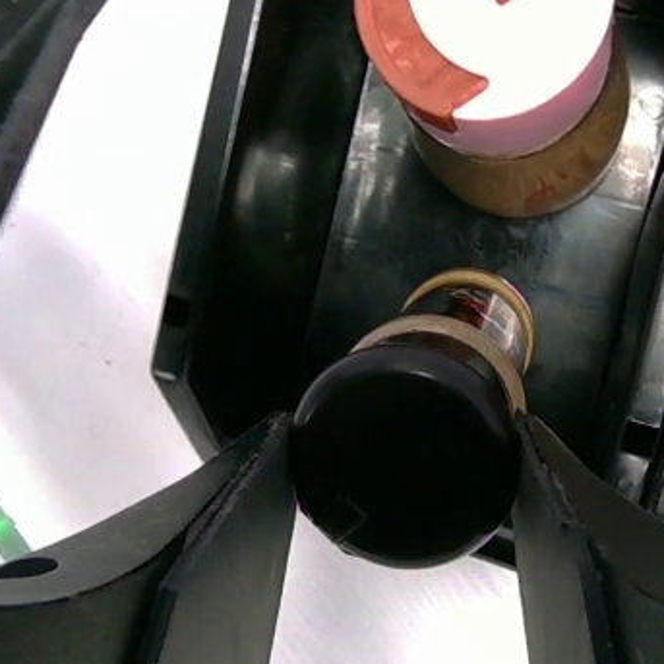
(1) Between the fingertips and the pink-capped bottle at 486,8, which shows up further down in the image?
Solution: In the image, the fingertips appear further down.
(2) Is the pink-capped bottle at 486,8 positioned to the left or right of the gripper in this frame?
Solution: Right for the pink-capped bottle at 486,8.
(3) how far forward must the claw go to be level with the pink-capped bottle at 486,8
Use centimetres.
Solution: 5 cm along the approach axis.
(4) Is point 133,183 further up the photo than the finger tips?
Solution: Yes.
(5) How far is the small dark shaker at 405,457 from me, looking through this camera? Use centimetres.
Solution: I'd say 13 cm.
